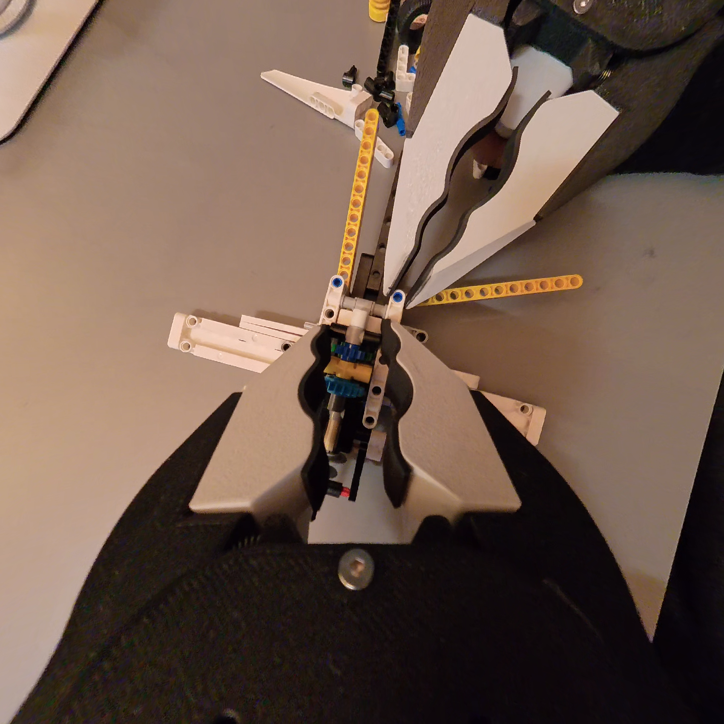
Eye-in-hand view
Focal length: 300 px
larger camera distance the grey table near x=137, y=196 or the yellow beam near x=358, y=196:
grey table
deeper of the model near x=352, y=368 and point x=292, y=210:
point x=292, y=210
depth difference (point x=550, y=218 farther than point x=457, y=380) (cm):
11.0
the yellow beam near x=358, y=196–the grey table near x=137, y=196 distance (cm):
17.2
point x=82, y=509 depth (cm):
18.4
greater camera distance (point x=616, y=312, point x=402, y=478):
point x=616, y=312
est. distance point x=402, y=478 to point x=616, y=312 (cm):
21.1
